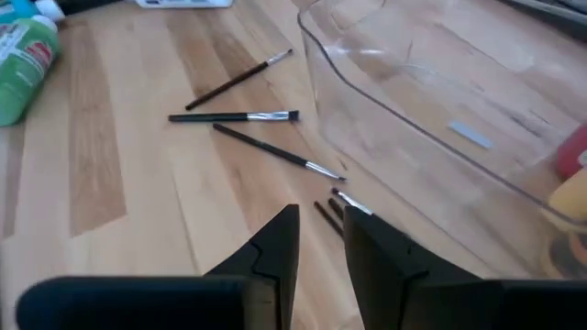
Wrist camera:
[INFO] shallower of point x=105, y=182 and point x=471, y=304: Point x=471, y=304
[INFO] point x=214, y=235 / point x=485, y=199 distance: 21.0 centimetres
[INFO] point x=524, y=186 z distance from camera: 23.0 centimetres
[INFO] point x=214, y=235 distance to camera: 22.9 centimetres
